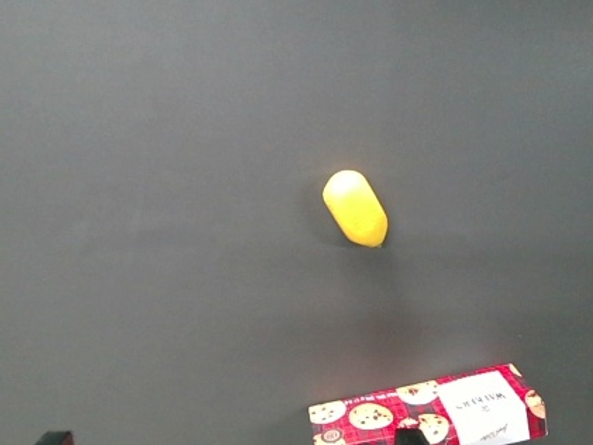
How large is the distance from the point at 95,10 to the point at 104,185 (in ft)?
0.565

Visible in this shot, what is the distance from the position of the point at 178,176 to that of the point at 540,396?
0.462m

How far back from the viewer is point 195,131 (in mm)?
565

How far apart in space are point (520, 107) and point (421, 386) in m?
0.314

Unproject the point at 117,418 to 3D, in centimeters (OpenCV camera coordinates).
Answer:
(-20.7, 22.7, 60.9)

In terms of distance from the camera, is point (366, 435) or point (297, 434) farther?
point (297, 434)

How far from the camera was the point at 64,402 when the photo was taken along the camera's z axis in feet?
1.977

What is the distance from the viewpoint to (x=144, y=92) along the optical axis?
1.825 ft

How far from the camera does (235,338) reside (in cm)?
60.2

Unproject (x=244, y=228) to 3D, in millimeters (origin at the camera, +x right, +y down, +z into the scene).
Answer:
(-56, 7, 584)

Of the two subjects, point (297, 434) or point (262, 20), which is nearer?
point (262, 20)

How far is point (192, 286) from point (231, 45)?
25.4cm

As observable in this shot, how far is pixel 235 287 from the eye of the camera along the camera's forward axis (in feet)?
1.947

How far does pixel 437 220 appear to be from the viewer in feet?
1.936

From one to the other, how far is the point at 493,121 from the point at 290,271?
261mm

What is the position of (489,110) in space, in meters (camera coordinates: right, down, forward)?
(0.196, -0.114, 0.575)

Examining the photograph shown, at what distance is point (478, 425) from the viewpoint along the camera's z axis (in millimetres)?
534

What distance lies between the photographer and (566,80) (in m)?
0.575

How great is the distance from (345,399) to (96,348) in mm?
288

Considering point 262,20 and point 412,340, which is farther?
point 412,340

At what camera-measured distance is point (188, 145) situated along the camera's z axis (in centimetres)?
56.8
